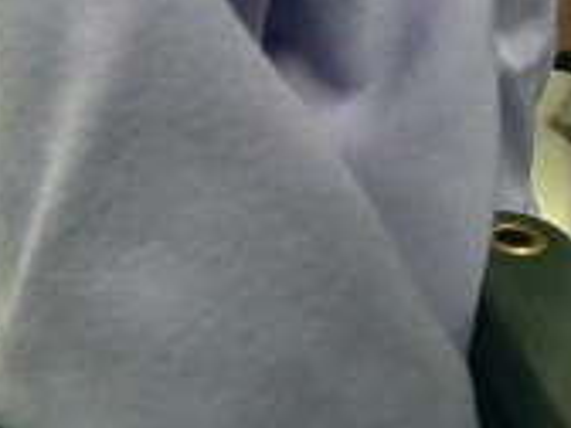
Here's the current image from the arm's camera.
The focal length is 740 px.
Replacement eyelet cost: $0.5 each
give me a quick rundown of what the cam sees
A soft, greyish-lavender fabric with loose folds fills most of the view. At the lower right there's a dark green item with a brass-coloured ring around a hole. The image is close-up and rather blurry.
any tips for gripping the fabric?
Pinch a raised fold gently and lift slowly, since it's soft and loose and could snag on things nearby.
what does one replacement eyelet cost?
$0.5 each
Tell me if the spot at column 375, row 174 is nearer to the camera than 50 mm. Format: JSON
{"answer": false}
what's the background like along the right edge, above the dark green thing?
There's a blurry pale, yellowish-white patch there, but it's too little to tell what the place is.
